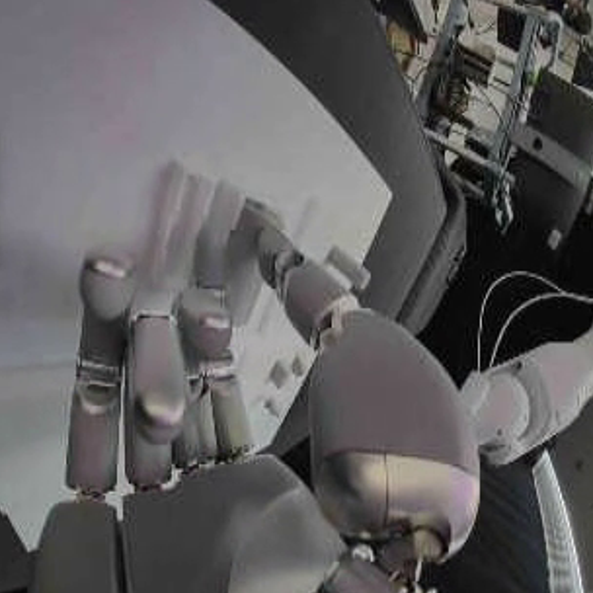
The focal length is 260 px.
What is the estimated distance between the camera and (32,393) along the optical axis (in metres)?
0.10

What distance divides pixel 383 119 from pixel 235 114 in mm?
184

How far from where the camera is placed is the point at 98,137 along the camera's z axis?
85 millimetres

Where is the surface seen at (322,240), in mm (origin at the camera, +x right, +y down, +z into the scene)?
(25, -42, 245)

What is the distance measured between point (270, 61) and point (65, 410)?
227 mm

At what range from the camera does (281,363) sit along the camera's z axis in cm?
28.5

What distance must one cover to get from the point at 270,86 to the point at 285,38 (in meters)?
0.03

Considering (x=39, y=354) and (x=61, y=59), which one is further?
(x=39, y=354)

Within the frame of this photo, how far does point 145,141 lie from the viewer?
102 mm

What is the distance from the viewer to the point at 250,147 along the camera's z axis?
0.487 feet

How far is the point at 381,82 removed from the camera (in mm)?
219

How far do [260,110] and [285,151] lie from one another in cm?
3.3

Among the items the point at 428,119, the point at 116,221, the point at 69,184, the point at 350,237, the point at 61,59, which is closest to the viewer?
the point at 61,59

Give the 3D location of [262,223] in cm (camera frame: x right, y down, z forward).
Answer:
(-1.8, -3.2, 14.1)

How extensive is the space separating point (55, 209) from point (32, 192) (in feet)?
0.04

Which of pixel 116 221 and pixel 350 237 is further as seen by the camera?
pixel 350 237

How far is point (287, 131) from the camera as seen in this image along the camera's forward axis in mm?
163

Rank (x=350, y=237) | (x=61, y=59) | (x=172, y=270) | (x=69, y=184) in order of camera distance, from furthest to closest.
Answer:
(x=350, y=237) → (x=172, y=270) → (x=69, y=184) → (x=61, y=59)

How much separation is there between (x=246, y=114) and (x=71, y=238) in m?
0.11

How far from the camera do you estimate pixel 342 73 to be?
0.18 metres

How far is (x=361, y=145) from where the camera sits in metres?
0.24

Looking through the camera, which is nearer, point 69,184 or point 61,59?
point 61,59

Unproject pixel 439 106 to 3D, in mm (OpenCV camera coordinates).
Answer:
(670, -682, 998)
